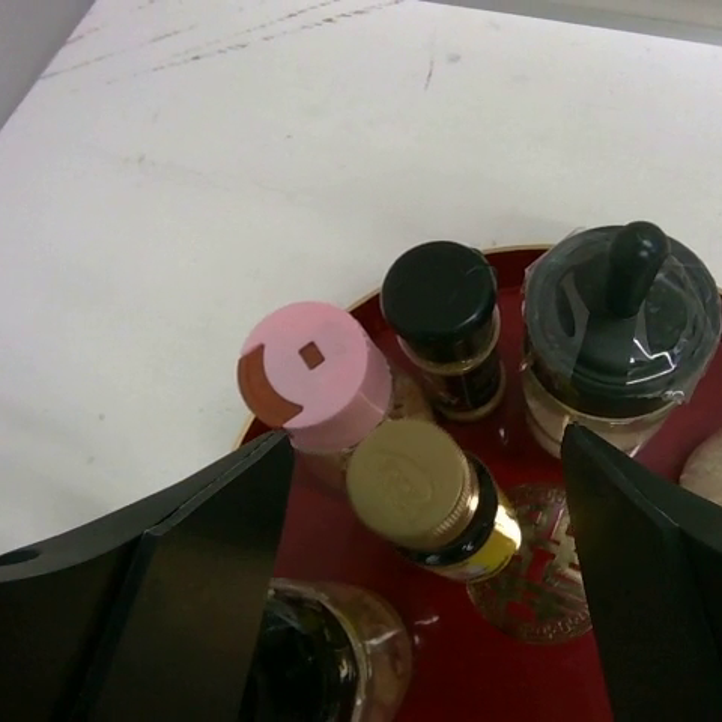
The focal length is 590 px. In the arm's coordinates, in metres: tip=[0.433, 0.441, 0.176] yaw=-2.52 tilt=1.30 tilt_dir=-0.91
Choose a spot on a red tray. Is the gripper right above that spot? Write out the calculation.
Red tray: pixel (477, 673)
Where the gripper would land: (425, 442)
Offset right in the picture ≈ -0.002 m
Offset up in the picture ≈ -0.060 m
Picture right, in the arm's axes = (cos(yaw), sin(yaw)) = (cos(-2.52), sin(-2.52)) = (-0.813, -0.582)
Picture up, in the arm's axes = (-sin(yaw), cos(yaw)) = (0.582, -0.813)
Move = offset right × picture right + offset up × picture up = -0.002 × (-0.813, -0.582) + (-0.060) × (0.582, -0.813) = (-0.033, 0.050) m
New position = tip + move = (0.433, 0.441) + (-0.033, 0.050) = (0.400, 0.491) m
Distance to move = √((-0.033)² + 0.050²) = 0.060 m
Lined up (within 0.02 m)? 0.060 ≥ 0.02, so no
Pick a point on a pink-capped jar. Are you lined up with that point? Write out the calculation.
Pink-capped jar: pixel (316, 379)
Where the gripper would land: (425, 442)
Offset right in the picture ≈ -0.041 m
Offset up in the picture ≈ 0.033 m
Picture right, in the arm's axes = (cos(yaw), sin(yaw)) = (cos(-2.52), sin(-2.52)) = (-0.813, -0.582)
Picture up, in the arm's axes = (-sin(yaw), cos(yaw)) = (0.582, -0.813)
Move = offset right × picture right + offset up × picture up = -0.041 × (-0.813, -0.582) + 0.033 × (0.582, -0.813) = (0.053, -0.003) m
New position = tip + move = (0.433, 0.441) + (0.053, -0.003) = (0.486, 0.438) m
Distance to move = √(0.053² + (-0.003)²) = 0.053 m
Lined up (within 0.02 m)? 0.053 ≥ 0.02, so no
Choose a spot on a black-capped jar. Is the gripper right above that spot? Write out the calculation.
Black-capped jar: pixel (439, 294)
Where the gripper would land: (425, 442)
Offset right in the picture ≈ 0.000 m
Offset up in the picture ≈ 0.064 m
Picture right, in the arm's axes = (cos(yaw), sin(yaw)) = (cos(-2.52), sin(-2.52)) = (-0.813, -0.582)
Picture up, in the arm's axes = (-sin(yaw), cos(yaw)) = (0.582, -0.813)
Move = offset right × picture right + offset up × picture up = 0.000 × (-0.813, -0.582) + 0.064 × (0.582, -0.813) = (0.037, -0.052) m
New position = tip + move = (0.433, 0.441) + (0.037, -0.052) = (0.470, 0.389) m
Distance to move = √(0.037² + (-0.052)²) = 0.064 m
Lined up (within 0.02 m)? 0.064 ≥ 0.02, so no
